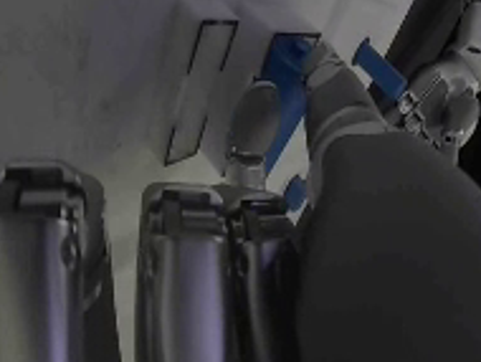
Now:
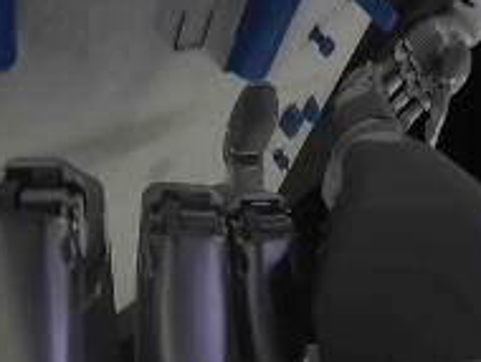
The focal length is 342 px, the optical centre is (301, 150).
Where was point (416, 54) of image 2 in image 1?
[422, 105]
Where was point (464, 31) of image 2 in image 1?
[470, 77]
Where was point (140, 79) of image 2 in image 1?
[129, 195]
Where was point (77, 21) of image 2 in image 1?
[49, 154]
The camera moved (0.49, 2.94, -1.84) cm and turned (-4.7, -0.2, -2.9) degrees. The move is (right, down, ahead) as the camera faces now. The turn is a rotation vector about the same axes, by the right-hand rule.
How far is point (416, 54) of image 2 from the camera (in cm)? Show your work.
Same point in image 1: (422, 105)
Lens distortion: too large to triangulate
Depth by eye ≈ 41.8 cm
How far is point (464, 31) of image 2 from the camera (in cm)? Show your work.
Same point in image 1: (470, 77)
Lens distortion: too large to triangulate
Depth by eye ≈ 39.9 cm
